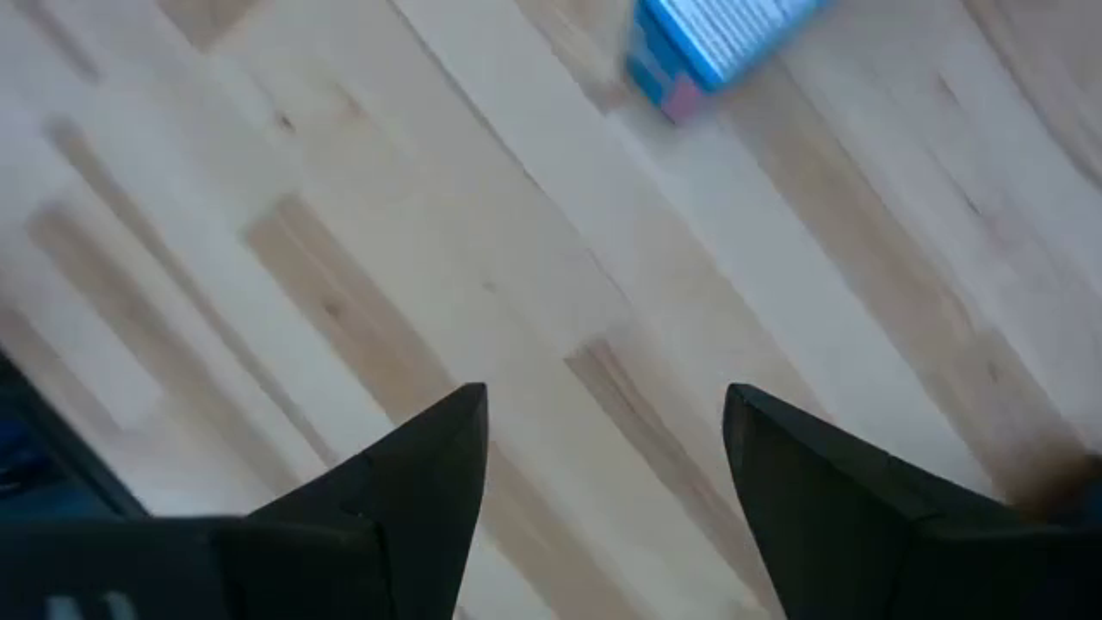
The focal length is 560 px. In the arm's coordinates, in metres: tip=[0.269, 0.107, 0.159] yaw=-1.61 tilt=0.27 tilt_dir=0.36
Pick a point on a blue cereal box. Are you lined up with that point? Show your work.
Blue cereal box: at (701, 40)
Going straight down, the gripper lands at: (615, 313)
Error right in the picture ≈ 0.029 m
Error up in the picture ≈ 0.103 m
Picture right, in the arm's axes = (cos(yaw), sin(yaw)) = (cos(-1.61), sin(-1.61)) = (-0.039, -0.999)
Picture up, in the arm's axes = (-sin(yaw), cos(yaw)) = (0.999, -0.039)
Move = error right × picture right + error up × picture up = 0.029 × (-0.039, -0.999) + 0.103 × (0.999, -0.039) = (0.102, -0.033) m
Target = tip + move = (0.269, 0.107) + (0.102, -0.033) = (0.371, 0.074) m
Length of the move = √(0.102² + (-0.033)²) = 0.107 m
Lined up (within 0.02 m)? 0.107 ≥ 0.02, so no
